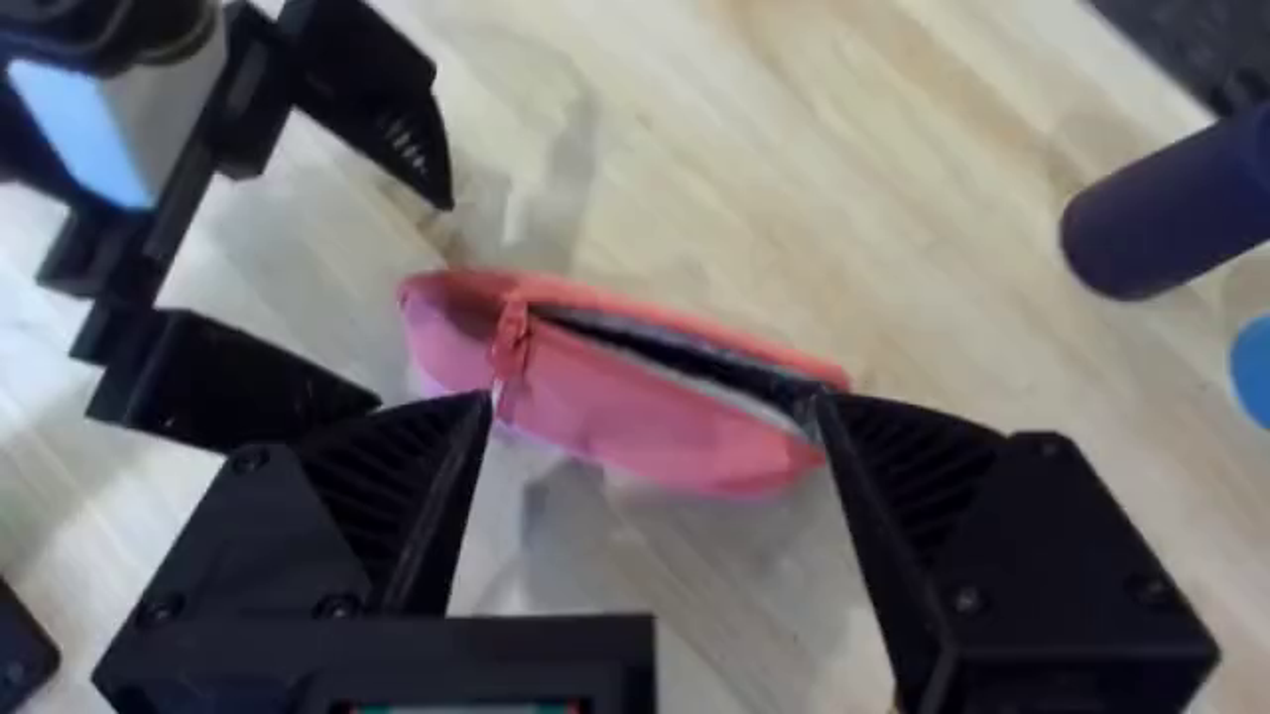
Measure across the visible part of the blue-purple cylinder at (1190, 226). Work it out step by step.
Actual span: about 6.5 cm
Opposite edges: (1154, 153), (1210, 267)
Span in pixels = sqrt((1210 - 1154)^2 + (267 - 153)^2) = 127 px
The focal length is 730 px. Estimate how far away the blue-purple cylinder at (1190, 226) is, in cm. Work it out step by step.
Distance = focal length * actual span / span in pixels = 730 * 6.5 / 127 = 37.4 cm
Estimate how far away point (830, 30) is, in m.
0.457
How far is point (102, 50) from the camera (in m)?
0.155
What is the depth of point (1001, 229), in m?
0.436
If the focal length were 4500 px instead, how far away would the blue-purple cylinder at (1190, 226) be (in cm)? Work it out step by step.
Distance = focal length * actual span / span in pixels = 4500 * 6.5 / 127 = 230.3 cm
